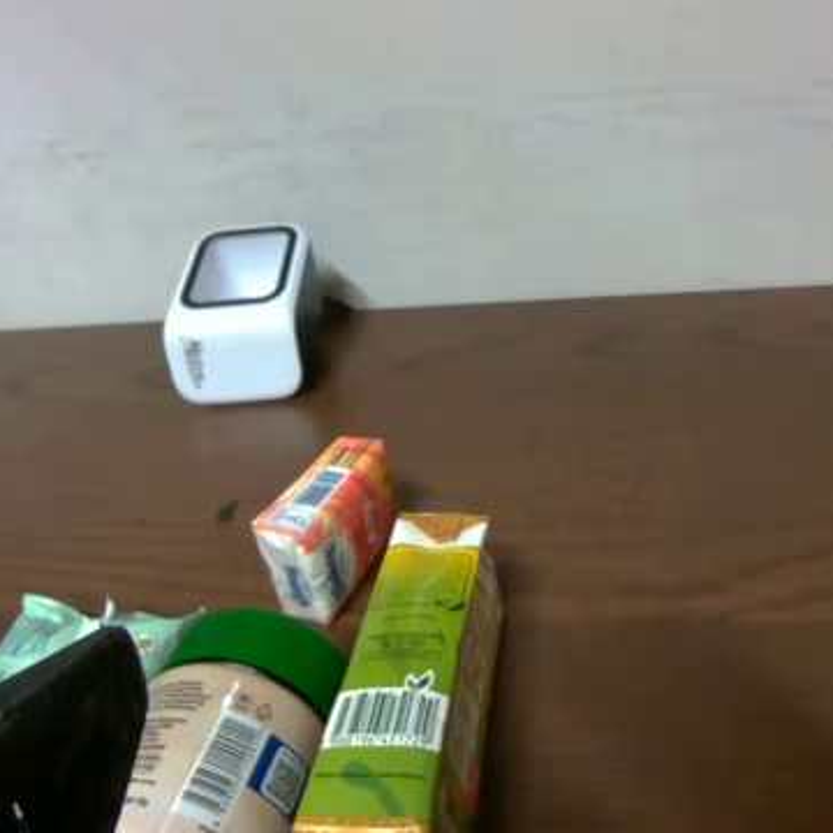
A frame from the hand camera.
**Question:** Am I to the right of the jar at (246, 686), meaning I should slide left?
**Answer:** Yes.

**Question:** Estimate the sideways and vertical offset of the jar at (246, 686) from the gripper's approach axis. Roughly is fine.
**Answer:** Left: 0.08 meters, down: 0.10 meters.

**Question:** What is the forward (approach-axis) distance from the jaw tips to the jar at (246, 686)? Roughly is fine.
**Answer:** 0.10 meters.

